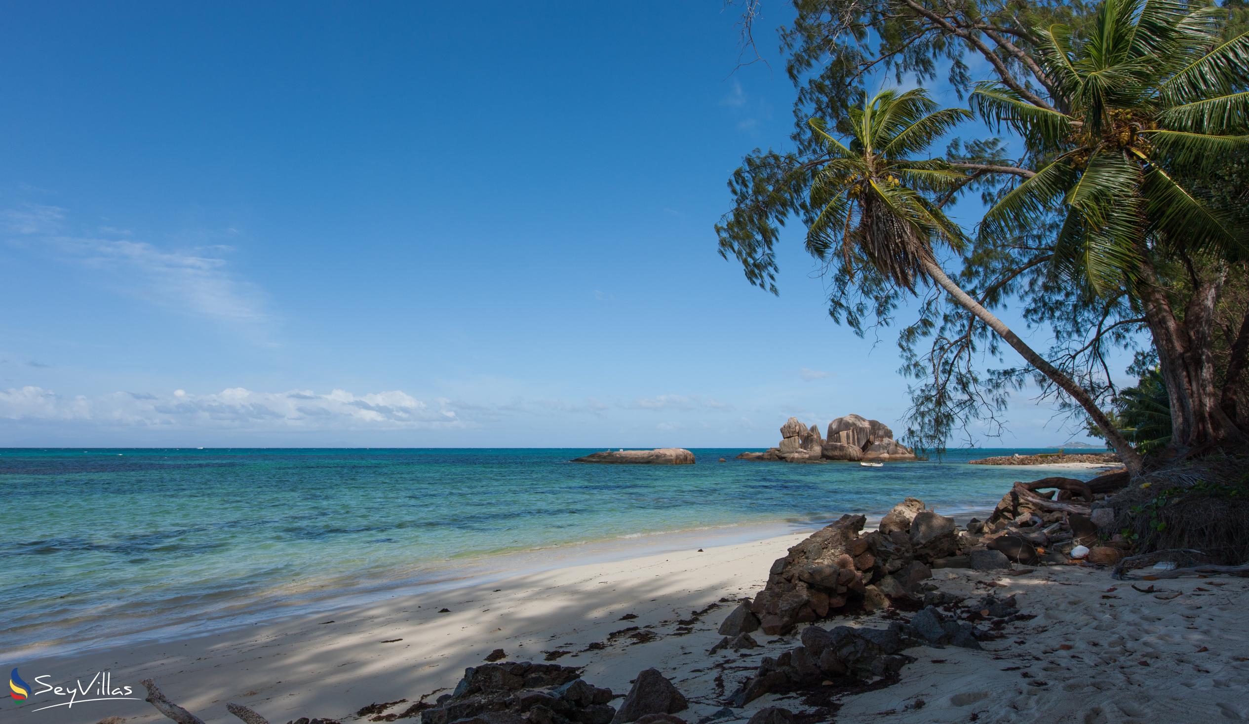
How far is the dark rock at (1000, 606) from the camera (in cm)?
554.7
